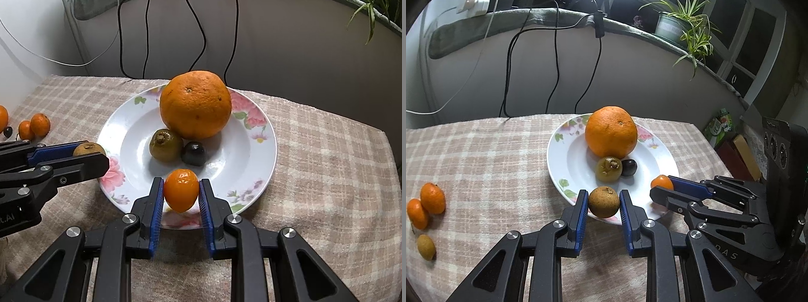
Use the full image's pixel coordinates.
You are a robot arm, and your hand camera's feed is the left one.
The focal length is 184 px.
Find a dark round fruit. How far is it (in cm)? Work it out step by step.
Pixel: (193, 152)
Edges: (182, 151), (206, 156)
Apparent size = √((206 - 182)² + (156 - 151)²) = 25 px
Actual size ≈ 2.3 cm
Depth = focal length · actual size / apparent size = 184 · 2.3 / 25 = 16.9 cm
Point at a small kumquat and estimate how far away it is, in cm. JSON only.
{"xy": [181, 194], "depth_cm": 10.8}
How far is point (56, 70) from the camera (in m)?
0.448
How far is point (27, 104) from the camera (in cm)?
33.5
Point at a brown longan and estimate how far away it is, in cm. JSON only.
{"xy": [88, 149], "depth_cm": 12.6}
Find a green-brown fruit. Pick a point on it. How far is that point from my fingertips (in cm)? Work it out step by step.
Where the fingertips would meet: pixel (180, 188), depth ≈ 12.9 cm
Green-brown fruit: pixel (165, 145), depth ≈ 16.6 cm
Forward = object depth - fingertip depth = 16.6 - 12.9 = 3.7 cm
Right of the fingertips ≈ -1.3 cm
Down from the fingertips ≈ -2.9 cm
Total distance = √(forward² + right² + down²) = √(3.7² + (-1.3)² + (-2.9)²) = 4.9 cm
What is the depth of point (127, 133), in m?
0.200
